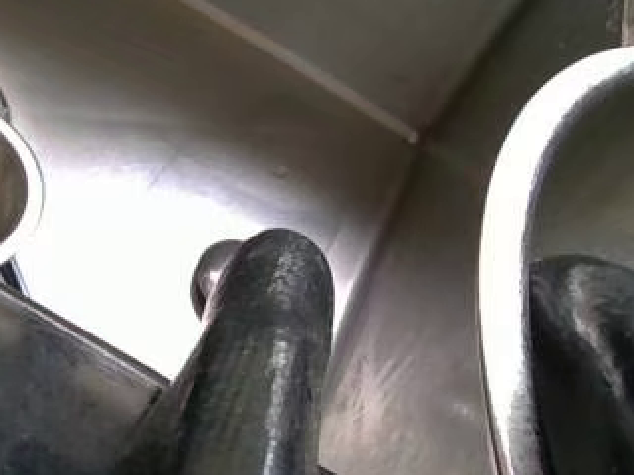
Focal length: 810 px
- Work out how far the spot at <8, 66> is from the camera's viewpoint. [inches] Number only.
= 18.4
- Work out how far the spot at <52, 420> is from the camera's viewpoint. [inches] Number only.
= 3.1
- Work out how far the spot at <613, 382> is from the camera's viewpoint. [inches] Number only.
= 2.7
